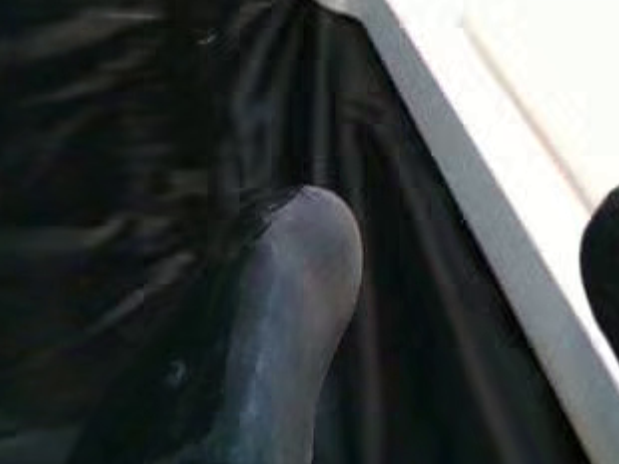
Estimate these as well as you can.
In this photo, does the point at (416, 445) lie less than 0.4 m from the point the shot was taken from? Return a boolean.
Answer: True
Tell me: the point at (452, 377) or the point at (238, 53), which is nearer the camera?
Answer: point at (452, 377)
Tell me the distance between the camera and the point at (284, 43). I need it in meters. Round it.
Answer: 0.39
